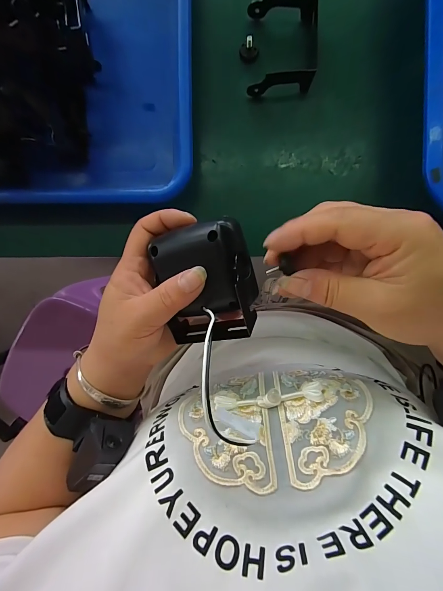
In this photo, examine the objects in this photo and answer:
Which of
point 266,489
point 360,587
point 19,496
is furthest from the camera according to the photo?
point 19,496

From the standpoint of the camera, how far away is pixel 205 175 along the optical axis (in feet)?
0.869

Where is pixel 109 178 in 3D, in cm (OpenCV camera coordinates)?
(-10.0, -10.5, 26.8)

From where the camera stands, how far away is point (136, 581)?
0.475 feet

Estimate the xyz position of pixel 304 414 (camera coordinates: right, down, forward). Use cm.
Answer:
(5.6, 8.1, 20.2)

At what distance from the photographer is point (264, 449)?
0.626 ft

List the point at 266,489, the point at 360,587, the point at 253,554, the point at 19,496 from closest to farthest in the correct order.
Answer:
the point at 360,587 < the point at 253,554 < the point at 266,489 < the point at 19,496

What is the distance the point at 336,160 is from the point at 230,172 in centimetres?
9.2

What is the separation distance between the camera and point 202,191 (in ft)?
0.869

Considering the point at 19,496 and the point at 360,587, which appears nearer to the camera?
the point at 360,587

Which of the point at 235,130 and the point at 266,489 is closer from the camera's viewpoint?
the point at 266,489

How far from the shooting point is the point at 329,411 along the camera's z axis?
197 millimetres

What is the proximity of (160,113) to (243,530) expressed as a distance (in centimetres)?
31.0

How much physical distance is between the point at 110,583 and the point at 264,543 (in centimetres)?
7.8

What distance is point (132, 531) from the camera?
16.0cm

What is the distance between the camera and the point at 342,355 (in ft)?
1.065

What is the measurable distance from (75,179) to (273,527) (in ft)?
0.968

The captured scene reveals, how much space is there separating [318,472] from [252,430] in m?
0.051

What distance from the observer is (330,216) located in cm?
15.6

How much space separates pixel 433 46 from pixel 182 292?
245 mm

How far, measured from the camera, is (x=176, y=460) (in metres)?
0.188

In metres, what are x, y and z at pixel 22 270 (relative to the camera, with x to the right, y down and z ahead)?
(-0.806, -0.102, 1.212)

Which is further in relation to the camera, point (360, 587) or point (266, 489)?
point (266, 489)
